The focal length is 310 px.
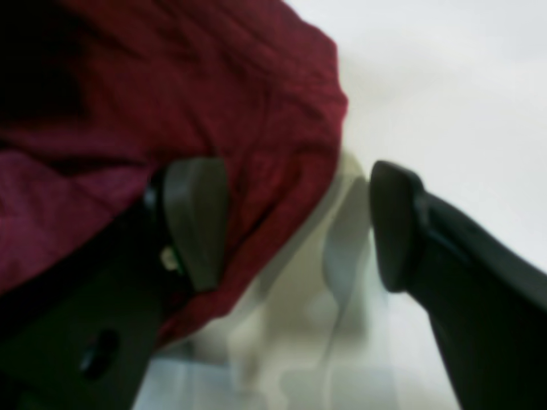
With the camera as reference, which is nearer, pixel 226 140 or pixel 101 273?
pixel 101 273

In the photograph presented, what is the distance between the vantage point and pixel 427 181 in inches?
4.49

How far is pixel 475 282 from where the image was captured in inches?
2.36

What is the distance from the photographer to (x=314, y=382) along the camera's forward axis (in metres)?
0.118

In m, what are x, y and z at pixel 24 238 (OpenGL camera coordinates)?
(-0.086, -0.012, -0.115)

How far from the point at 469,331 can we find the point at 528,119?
94mm

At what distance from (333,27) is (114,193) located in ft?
0.338

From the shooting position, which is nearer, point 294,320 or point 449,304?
point 449,304

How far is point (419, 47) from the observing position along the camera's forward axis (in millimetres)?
115

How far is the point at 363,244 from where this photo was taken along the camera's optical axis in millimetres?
118

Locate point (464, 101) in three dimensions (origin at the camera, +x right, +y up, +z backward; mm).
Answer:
(73, 39, -113)

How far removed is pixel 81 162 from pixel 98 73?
34 mm

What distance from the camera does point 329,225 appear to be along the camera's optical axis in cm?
11.9

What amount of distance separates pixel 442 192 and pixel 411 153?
0.062 feet

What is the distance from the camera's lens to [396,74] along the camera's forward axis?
11.6cm

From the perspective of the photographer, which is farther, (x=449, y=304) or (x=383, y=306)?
(x=383, y=306)

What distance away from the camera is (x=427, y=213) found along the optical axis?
0.074 metres

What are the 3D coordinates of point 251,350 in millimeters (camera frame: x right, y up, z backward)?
(-8, -56, -121)

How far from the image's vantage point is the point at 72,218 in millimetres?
116

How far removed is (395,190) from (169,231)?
2.41 inches

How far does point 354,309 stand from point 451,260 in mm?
58
